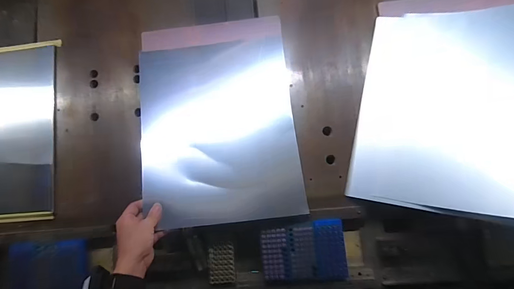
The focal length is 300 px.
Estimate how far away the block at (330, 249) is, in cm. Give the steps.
Edges: (327, 219), (332, 281)
True size ≈ 12.4 cm
Size in pixels = √((332 - 327)² + (281 - 219)²) = 62 px
Depth = focal length · true size / size in pixels = 300 · 12.4 / 62 = 60.0 cm
